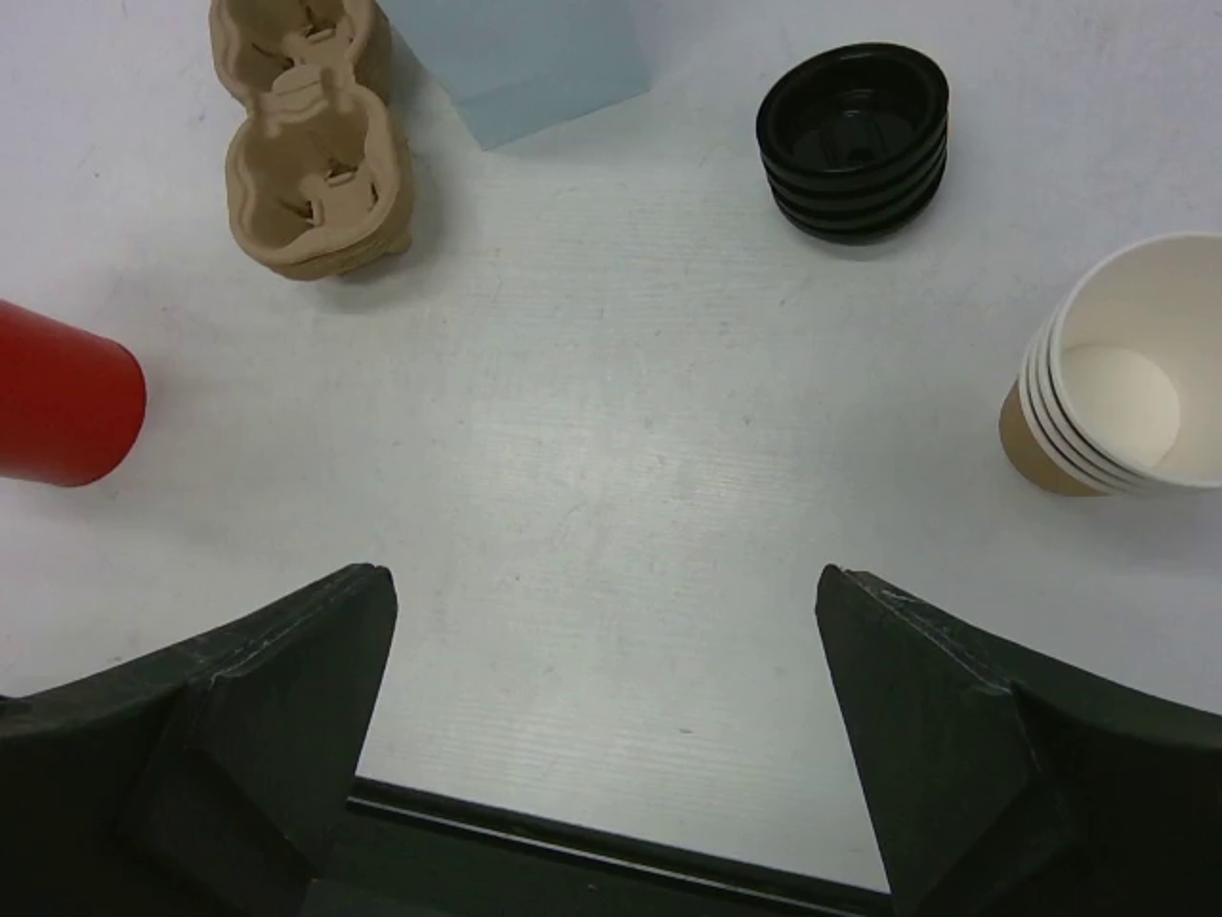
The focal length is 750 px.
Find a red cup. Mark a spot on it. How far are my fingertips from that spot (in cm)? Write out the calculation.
Where the fingertips would meet: pixel (592, 551), depth ≈ 14.9 cm
Red cup: pixel (62, 417), depth ≈ 45.0 cm
Forward = object depth - fingertip depth = 45.0 - 14.9 = 30.1 cm
Right of the fingertips ≈ -32.7 cm
Down from the fingertips ≈ -4.2 cm
Distance = √(forward² + right² + down²) = √(30.1² + (-32.7)² + (-4.2)²) = 44.6 cm
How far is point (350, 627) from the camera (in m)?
0.130
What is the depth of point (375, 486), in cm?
45.1
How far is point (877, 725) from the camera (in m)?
0.126
